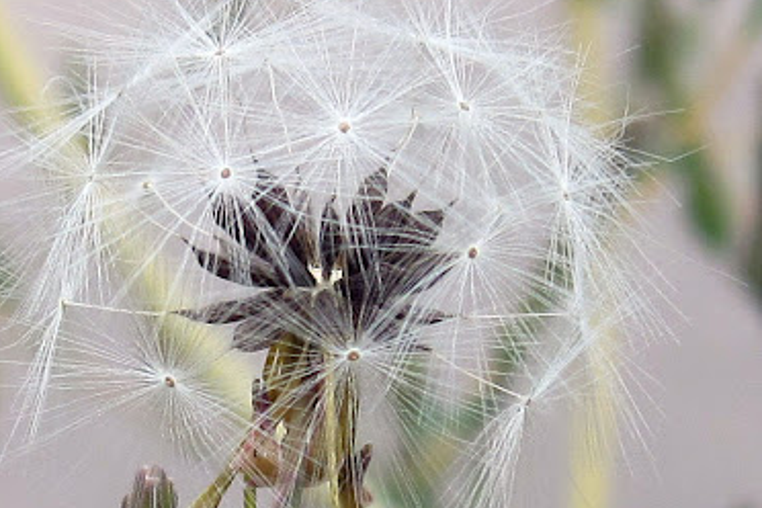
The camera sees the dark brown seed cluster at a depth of 3.7 inches.
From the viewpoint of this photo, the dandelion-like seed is 3.8 inches away.
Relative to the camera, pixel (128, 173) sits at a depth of 4.1 inches.
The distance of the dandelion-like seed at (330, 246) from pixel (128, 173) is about 0.5 inches.
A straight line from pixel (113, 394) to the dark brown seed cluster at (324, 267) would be 0.5 inches long.
